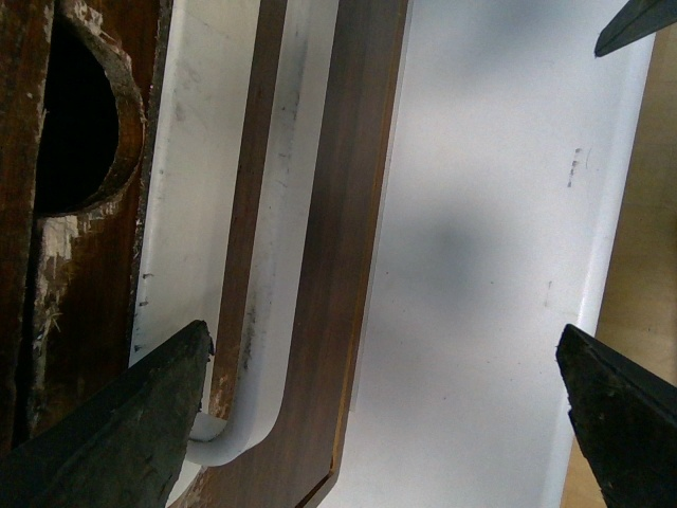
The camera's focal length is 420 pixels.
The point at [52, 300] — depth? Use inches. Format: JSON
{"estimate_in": 3.4}
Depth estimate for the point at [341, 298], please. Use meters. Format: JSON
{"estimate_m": 0.233}
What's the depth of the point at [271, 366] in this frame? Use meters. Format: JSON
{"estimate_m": 0.101}
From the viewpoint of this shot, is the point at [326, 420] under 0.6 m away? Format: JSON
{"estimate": true}
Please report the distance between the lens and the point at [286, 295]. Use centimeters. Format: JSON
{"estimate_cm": 10.2}
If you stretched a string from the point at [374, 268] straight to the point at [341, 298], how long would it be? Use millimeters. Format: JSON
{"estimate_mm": 43}
